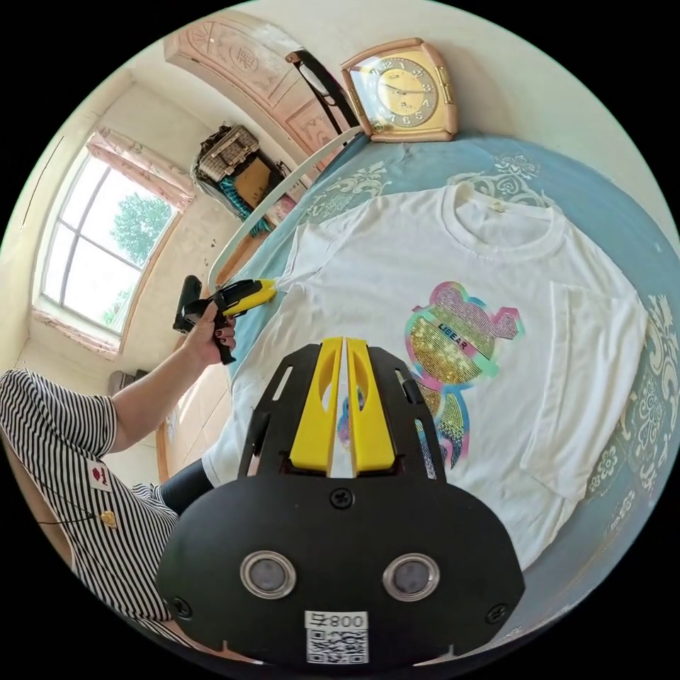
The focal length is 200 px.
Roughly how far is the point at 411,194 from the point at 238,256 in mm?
2459

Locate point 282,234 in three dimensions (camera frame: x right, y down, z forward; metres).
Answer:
(-0.182, -0.345, 0.546)

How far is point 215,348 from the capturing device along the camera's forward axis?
324 mm

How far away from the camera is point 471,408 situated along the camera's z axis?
18.2 centimetres

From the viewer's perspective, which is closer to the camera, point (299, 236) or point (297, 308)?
point (297, 308)

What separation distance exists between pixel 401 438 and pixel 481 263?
0.272 m

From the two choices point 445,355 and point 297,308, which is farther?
point 297,308

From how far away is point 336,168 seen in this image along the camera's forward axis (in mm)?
536

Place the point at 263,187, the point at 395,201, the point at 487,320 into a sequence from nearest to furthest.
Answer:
the point at 487,320
the point at 395,201
the point at 263,187

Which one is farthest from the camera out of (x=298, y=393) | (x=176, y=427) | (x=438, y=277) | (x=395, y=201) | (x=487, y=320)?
(x=176, y=427)

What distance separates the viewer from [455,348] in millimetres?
213

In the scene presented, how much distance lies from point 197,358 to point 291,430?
32.9 cm

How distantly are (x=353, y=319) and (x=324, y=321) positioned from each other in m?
0.054

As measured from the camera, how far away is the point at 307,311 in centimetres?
35.4

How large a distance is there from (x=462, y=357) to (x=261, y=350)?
1.163 ft

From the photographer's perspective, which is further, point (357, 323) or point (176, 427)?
point (176, 427)

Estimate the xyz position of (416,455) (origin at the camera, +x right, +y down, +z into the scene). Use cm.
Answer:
(2.6, 3.7, 6.0)

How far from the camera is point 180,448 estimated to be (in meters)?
1.812

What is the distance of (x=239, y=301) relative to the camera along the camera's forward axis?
331 millimetres

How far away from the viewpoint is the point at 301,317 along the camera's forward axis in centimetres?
35.7

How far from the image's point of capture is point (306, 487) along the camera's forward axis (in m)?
0.047

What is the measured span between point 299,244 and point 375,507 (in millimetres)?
538

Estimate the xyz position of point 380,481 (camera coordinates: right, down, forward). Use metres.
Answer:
(0.011, 0.038, 0.049)
